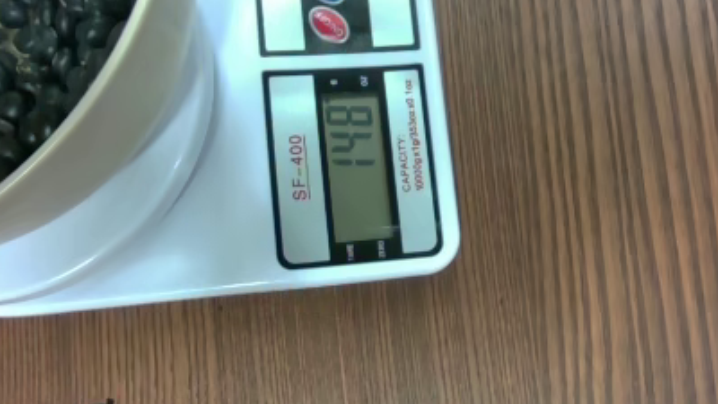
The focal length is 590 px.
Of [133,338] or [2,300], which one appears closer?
[2,300]

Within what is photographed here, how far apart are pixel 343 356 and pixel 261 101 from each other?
0.10 meters

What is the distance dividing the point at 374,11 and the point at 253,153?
2.62 inches

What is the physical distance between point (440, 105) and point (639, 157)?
80 mm

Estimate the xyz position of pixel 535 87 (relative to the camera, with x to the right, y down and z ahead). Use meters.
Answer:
(0.068, -0.044, 0.222)

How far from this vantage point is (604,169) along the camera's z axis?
21.5 centimetres

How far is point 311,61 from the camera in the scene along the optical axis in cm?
20.7

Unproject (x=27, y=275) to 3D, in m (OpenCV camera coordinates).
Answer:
(-0.101, 0.023, 0.186)

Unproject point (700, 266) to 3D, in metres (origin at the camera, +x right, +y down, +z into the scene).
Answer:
(0.129, 0.024, 0.208)

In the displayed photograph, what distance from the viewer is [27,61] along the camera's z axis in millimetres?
174

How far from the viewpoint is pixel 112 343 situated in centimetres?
21.7

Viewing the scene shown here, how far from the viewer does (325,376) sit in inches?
8.28

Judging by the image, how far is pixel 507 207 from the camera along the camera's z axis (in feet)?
0.71

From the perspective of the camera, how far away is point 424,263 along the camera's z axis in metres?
0.20

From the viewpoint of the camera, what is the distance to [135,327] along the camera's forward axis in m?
0.22

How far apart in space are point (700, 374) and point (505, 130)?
0.12 m

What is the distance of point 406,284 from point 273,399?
0.06 metres

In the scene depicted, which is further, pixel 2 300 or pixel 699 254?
pixel 699 254

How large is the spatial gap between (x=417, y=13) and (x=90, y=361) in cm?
17.3

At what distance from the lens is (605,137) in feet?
0.71

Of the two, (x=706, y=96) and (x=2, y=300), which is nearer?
(x=2, y=300)
